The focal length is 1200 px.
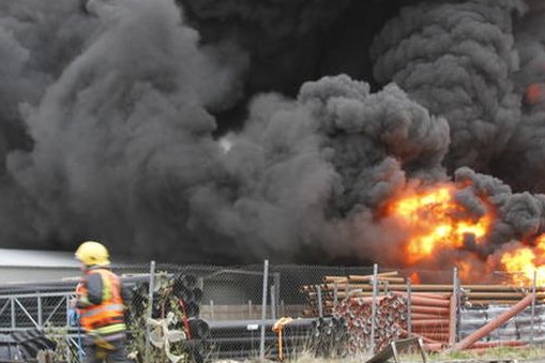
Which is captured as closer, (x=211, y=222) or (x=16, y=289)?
(x=16, y=289)

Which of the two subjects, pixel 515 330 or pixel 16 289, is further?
pixel 515 330

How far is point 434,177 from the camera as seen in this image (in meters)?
31.7

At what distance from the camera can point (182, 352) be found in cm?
1713

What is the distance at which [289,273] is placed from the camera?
29412 millimetres

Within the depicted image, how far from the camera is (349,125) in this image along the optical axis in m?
31.2

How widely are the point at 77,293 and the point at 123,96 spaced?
23334 mm

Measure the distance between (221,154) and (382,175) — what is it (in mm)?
4780

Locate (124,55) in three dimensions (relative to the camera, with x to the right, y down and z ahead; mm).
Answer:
(-4134, -3535, 33403)

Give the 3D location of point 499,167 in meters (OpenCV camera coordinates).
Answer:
(6.99, -0.43, 37.15)

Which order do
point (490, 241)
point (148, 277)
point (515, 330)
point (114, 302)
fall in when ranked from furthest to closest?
point (490, 241)
point (515, 330)
point (148, 277)
point (114, 302)

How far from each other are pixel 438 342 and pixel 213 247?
1147 cm

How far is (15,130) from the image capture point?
38033 millimetres

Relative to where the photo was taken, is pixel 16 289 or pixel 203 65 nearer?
pixel 16 289

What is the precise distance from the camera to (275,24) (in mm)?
37128

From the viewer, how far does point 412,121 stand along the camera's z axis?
3133 cm

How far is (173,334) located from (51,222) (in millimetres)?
21002

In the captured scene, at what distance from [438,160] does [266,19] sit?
782cm

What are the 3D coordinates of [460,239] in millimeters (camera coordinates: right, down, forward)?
(4830, 1483, 30910)

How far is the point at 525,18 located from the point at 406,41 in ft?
15.0

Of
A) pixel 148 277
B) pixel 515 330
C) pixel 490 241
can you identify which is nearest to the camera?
pixel 148 277

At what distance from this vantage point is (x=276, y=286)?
19801 millimetres

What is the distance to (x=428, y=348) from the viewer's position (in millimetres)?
21691
